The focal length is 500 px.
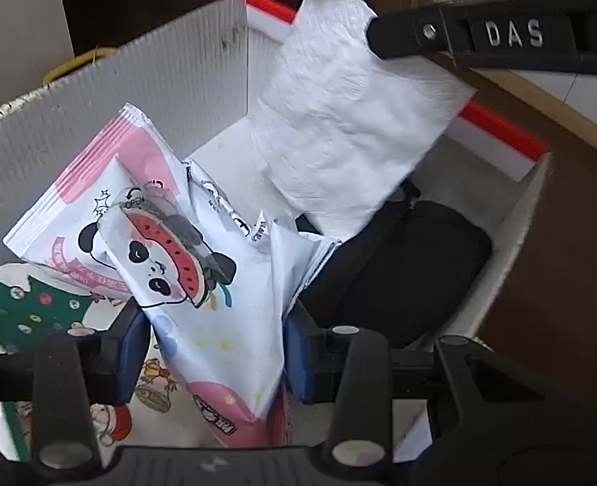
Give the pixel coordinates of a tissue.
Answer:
(344, 117)

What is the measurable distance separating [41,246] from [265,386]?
9.5 cm

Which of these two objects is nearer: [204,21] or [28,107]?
[28,107]

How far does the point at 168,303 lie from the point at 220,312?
15 mm

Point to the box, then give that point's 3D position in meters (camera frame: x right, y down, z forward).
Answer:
(57, 144), at (-0.127, -0.051, 0.240)

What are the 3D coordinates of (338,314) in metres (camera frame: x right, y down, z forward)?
(0.019, 0.033, 0.232)

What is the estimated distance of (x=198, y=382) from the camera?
0.14 metres

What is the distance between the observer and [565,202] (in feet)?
4.65

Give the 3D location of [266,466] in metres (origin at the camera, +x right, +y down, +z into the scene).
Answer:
(-0.003, 0.030, 0.062)

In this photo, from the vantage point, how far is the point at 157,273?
5.71 inches

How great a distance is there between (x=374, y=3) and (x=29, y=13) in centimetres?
110.0

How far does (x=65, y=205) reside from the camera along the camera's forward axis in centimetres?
16.4

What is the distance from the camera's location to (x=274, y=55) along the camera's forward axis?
0.31 meters

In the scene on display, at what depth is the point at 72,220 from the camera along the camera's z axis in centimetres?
16.3

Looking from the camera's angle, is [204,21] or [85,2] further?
[85,2]

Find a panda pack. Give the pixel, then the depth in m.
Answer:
[190, 278], 0.148 m

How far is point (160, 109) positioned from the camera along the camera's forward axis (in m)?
0.29

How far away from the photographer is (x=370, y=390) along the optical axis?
8.4cm

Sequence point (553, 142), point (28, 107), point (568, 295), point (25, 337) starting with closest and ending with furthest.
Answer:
point (25, 337), point (28, 107), point (568, 295), point (553, 142)

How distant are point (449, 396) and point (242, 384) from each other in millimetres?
69
